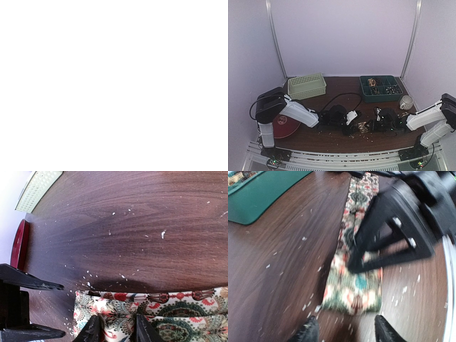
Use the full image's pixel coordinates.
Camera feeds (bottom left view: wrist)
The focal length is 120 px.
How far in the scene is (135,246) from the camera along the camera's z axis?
11.7 cm

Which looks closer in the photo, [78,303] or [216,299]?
[216,299]

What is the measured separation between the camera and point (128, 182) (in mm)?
136

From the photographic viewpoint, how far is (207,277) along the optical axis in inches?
2.95

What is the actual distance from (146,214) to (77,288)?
126 millimetres

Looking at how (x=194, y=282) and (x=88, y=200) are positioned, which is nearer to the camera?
(x=194, y=282)

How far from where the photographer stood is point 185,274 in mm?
86

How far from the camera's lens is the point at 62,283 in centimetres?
17.9

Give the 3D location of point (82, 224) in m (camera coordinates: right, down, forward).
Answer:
(-0.050, -0.046, 0.173)

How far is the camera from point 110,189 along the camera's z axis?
0.153 meters

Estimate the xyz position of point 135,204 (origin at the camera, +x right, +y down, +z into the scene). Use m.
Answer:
(0.022, -0.057, 0.125)

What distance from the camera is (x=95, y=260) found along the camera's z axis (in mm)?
144

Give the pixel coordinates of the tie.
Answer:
(153, 308)

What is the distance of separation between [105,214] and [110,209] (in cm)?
1.0

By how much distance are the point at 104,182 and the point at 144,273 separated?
0.148 m

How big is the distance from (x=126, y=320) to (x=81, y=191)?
215 millimetres

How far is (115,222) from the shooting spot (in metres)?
0.137
